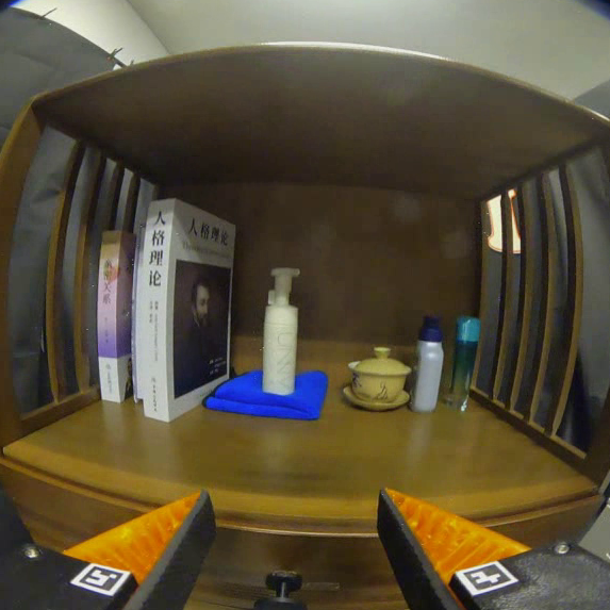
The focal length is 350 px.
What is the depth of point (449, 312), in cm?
51.7
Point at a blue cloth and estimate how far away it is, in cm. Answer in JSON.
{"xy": [240, 397], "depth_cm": 40.3}
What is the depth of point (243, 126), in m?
0.294
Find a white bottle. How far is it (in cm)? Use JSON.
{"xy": [282, 315], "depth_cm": 42.5}
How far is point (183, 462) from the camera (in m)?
0.271
